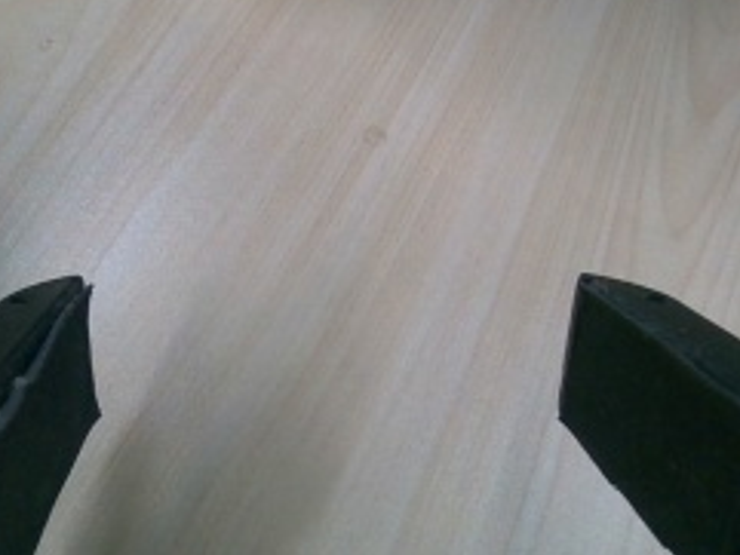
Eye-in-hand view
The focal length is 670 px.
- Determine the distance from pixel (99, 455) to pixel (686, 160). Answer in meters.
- ~0.169 m
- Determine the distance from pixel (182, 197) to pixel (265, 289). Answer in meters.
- ~0.029 m
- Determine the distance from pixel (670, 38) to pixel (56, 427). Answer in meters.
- ~0.206 m
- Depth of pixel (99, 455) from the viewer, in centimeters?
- ~12.3 cm
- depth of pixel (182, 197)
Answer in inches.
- ~5.8 in
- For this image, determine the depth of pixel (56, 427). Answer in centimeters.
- ~8.0 cm
